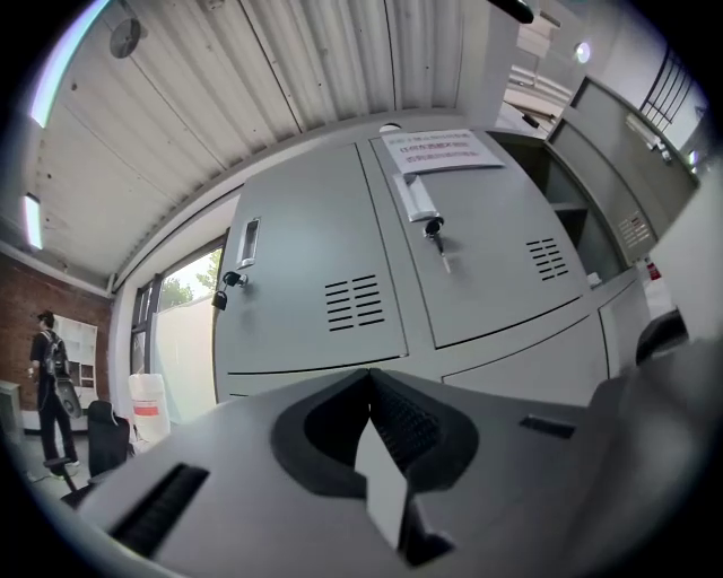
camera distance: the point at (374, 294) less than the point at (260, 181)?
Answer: Yes.
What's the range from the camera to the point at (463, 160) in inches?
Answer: 9.6 in.
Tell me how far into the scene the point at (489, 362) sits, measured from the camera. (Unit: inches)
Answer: 6.2 in.
